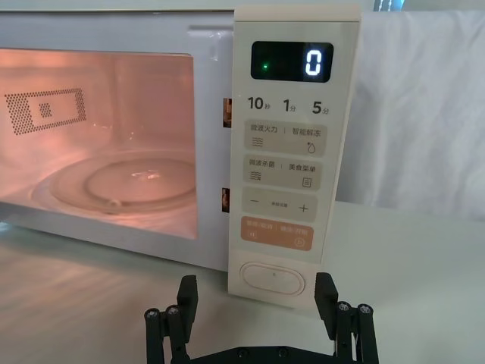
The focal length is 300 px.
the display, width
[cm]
About 2.4 centimetres
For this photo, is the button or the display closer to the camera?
The display
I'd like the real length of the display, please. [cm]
About 5.3 centimetres
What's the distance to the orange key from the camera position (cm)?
About 24.4 centimetres
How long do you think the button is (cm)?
About 5.7 centimetres
